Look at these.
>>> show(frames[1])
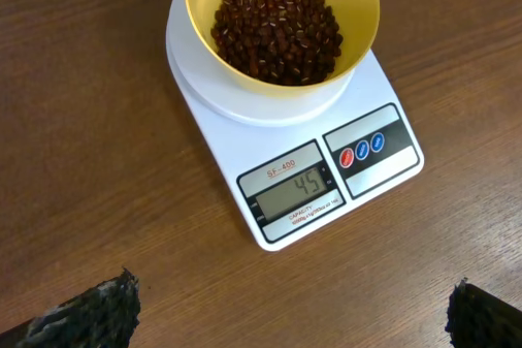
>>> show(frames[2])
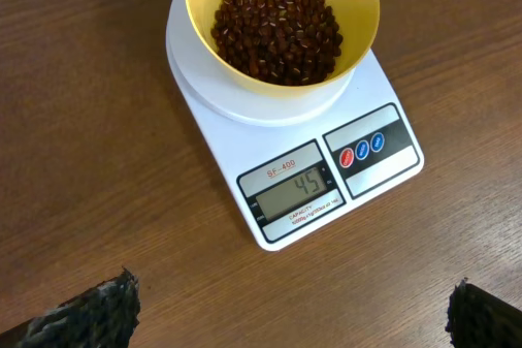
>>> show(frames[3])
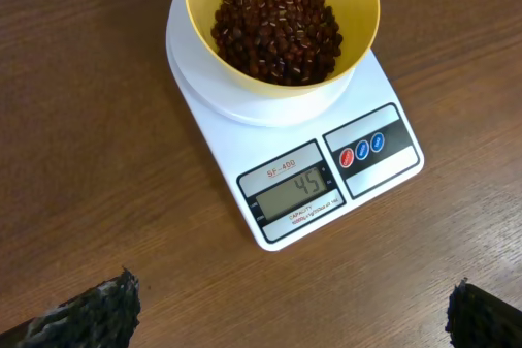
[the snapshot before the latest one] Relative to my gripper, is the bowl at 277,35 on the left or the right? left
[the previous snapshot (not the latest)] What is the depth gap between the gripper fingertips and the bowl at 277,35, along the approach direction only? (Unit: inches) 7.2 inches
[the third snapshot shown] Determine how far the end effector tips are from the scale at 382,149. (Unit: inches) 7.7 inches
